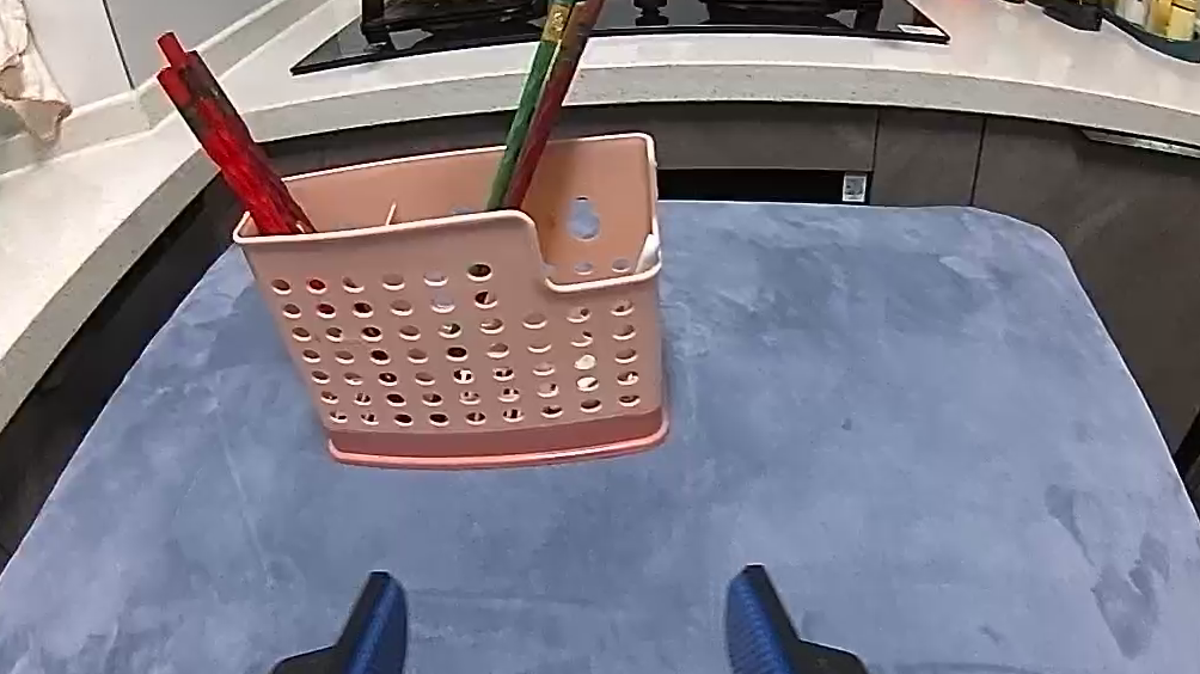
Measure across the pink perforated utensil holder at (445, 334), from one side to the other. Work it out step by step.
Real span ≈ 15.9 cm
Edge pixels: (440, 154), (470, 466)
Span in pixels = √((470 − 440)² + (466 − 154)²) = 313 px
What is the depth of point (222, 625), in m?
0.329
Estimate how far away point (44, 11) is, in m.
0.623
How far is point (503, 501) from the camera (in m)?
0.366
